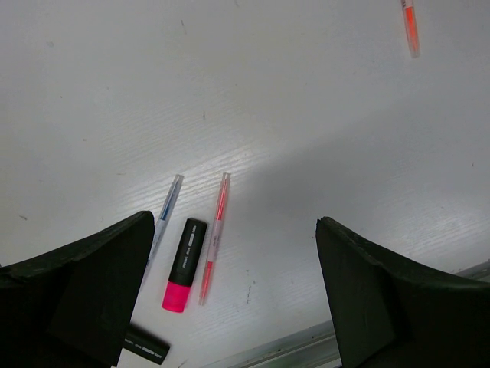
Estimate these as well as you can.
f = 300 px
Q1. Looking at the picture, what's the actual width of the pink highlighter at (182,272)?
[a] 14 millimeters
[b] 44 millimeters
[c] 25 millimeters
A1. [c] 25 millimeters

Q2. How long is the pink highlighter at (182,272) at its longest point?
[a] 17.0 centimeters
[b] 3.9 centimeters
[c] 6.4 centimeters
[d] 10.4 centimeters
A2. [d] 10.4 centimeters

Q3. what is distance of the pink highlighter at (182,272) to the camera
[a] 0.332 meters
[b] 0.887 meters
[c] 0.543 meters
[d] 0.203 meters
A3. [a] 0.332 meters

